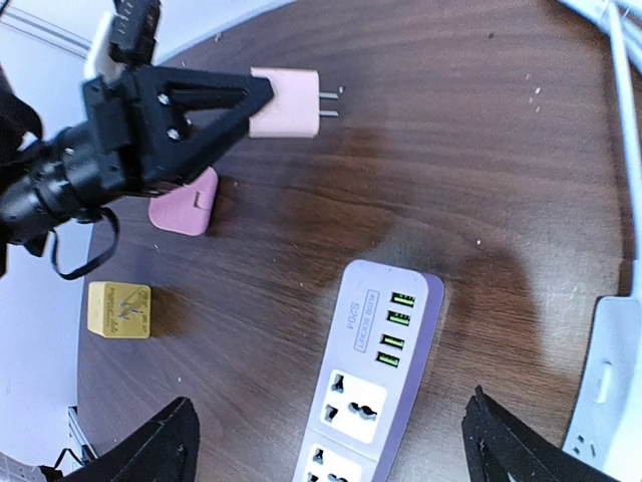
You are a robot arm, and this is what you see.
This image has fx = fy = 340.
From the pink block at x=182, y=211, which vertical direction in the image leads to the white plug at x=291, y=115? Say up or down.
Up.
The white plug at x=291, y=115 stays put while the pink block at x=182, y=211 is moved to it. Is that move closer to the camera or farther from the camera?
Closer.
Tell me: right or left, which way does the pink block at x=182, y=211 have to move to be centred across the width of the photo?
Right.
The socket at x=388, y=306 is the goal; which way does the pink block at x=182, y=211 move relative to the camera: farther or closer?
Closer.
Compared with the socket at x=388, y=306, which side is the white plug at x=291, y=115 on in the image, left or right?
Left.
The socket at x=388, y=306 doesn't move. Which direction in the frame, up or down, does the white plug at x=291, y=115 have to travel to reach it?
Down.
